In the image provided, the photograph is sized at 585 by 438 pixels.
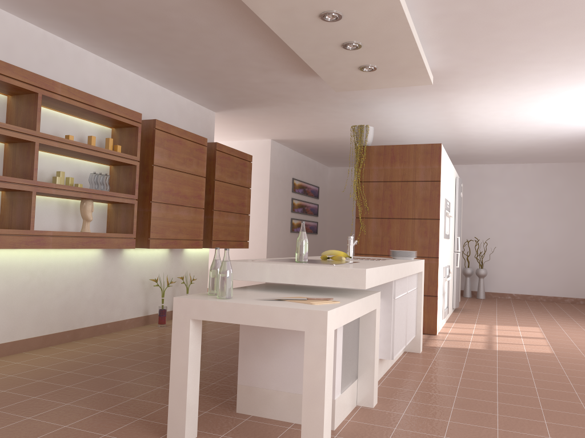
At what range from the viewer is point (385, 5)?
3.05m

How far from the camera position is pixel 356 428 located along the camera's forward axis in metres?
2.52

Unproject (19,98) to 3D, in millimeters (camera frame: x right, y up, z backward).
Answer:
(-1917, 847, -3553)

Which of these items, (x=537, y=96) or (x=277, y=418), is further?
(x=537, y=96)

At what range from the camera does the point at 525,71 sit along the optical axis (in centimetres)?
448

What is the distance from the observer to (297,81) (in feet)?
16.5

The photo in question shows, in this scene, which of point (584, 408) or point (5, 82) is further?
point (5, 82)

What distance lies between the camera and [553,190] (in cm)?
912

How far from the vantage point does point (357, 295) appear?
2.70 meters

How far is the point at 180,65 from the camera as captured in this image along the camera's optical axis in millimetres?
4662

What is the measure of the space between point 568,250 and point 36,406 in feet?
29.2

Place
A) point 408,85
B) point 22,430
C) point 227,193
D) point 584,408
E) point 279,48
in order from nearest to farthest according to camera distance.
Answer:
1. point 22,430
2. point 584,408
3. point 279,48
4. point 408,85
5. point 227,193

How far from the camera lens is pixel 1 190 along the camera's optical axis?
11.5 ft

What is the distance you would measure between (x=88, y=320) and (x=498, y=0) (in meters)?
4.04

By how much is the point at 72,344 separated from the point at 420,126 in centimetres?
490

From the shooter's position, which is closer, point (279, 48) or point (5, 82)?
point (5, 82)

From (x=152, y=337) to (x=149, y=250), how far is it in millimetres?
1004

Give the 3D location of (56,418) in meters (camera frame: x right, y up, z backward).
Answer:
(-1.17, -0.99, -2.51)

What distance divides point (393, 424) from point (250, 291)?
1.00 m

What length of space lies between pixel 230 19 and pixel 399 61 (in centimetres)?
134

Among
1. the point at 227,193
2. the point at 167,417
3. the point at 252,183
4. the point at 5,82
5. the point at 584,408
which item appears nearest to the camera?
the point at 167,417

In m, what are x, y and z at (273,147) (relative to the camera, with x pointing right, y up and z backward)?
(-0.30, 1.14, -8.03)

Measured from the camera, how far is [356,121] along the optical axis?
658 centimetres
